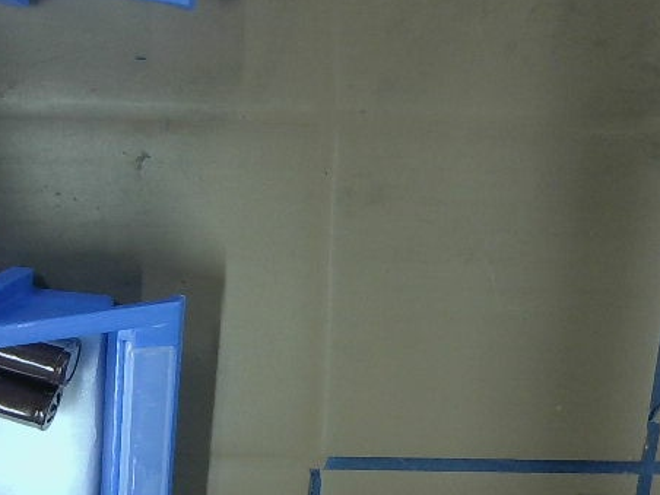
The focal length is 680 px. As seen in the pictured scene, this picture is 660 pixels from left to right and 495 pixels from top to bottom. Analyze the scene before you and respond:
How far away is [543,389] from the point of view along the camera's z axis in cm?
46.6

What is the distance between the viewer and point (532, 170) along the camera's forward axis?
43.8cm

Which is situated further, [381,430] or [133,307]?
[381,430]

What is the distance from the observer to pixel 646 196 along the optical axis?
0.445 metres

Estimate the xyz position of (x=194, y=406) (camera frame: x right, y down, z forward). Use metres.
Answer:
(-0.093, 0.109, 0.457)

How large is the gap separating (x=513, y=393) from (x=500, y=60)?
0.726 ft

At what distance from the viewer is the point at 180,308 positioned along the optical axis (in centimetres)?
38.8

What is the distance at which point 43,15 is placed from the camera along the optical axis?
0.408m

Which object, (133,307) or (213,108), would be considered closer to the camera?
(133,307)

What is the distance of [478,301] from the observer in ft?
1.485

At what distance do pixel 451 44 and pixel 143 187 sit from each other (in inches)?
8.35

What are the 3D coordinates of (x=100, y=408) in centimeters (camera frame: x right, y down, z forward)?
(-15.1, 10.5, 43.6)

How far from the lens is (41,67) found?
413 millimetres

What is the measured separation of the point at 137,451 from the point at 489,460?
242 millimetres

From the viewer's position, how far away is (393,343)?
456 millimetres

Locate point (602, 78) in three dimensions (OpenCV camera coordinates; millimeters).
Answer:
(170, -106, 430)

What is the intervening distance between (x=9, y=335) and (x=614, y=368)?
38.1 cm

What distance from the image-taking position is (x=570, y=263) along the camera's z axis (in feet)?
1.480

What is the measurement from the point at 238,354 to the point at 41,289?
0.442ft

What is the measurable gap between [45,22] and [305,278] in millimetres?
223

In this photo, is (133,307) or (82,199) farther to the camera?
(82,199)
